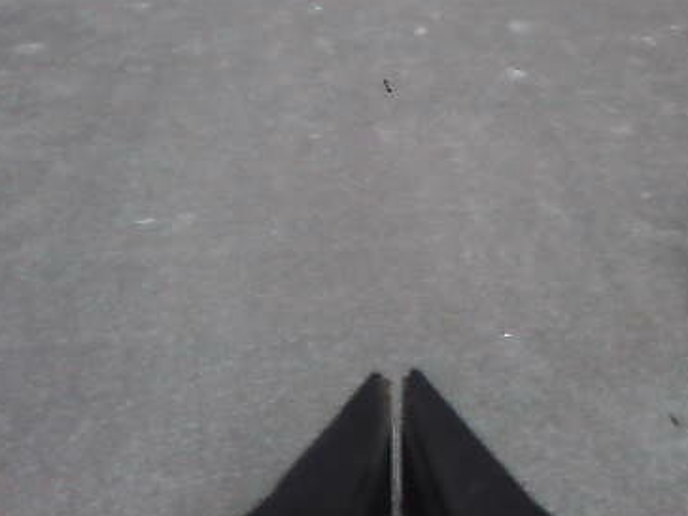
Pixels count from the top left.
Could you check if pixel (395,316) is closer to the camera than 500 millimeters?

Yep.

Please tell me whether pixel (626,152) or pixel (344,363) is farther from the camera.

Pixel (626,152).

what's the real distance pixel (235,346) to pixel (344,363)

40 millimeters.

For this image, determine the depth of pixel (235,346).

310 millimeters.

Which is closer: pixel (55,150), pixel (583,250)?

Pixel (583,250).

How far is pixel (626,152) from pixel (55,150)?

277 millimeters.

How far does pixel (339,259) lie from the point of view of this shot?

348 millimeters.

